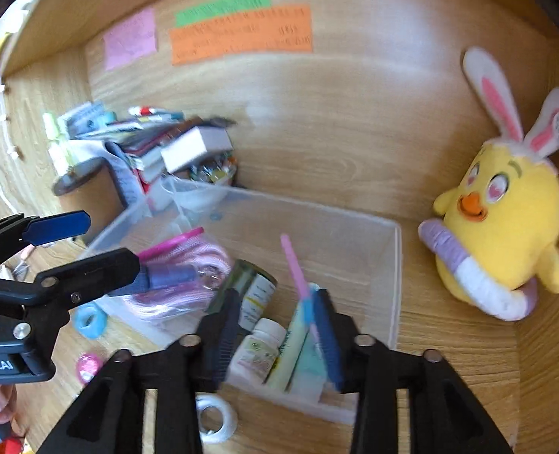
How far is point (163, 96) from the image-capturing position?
310 millimetres

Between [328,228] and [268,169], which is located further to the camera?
[268,169]

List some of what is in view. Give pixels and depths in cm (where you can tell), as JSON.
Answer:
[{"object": "dark green bottle", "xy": [251, 286], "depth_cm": 17.2}, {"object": "pale green tube", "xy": [290, 350], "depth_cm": 16.0}, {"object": "small white bottle", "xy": [258, 350], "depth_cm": 15.1}, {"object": "pink-and-blue pen", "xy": [296, 275]}, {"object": "yellow bunny-eared plush", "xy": [504, 225]}, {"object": "clear plastic bin", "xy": [393, 275]}]

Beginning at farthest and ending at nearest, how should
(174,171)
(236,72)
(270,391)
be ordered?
(174,171)
(236,72)
(270,391)

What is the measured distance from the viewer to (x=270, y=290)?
0.593 feet

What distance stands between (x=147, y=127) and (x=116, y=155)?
2.35 inches

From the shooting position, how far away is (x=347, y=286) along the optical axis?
22.9 centimetres

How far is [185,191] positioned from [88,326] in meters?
0.195

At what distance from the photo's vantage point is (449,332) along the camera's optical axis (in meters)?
0.175

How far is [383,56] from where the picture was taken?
19.5cm

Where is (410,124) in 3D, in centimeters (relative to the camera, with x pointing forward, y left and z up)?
(23.4, -15.9, 12.7)

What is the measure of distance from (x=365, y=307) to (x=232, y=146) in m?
0.281

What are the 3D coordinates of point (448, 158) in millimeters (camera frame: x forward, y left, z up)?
(237, -218, 91)

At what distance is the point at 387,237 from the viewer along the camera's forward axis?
19.7 cm

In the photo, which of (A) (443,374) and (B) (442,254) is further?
(B) (442,254)

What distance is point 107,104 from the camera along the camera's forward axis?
1.121ft

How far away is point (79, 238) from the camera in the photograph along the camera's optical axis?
294mm

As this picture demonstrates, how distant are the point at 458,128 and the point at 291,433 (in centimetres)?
35.7
